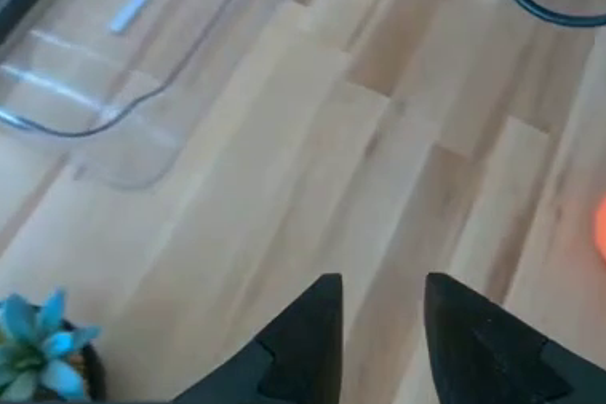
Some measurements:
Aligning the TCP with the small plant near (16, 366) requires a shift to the left.
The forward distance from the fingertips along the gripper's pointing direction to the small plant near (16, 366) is 0.09 m.
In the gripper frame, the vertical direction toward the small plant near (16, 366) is down.
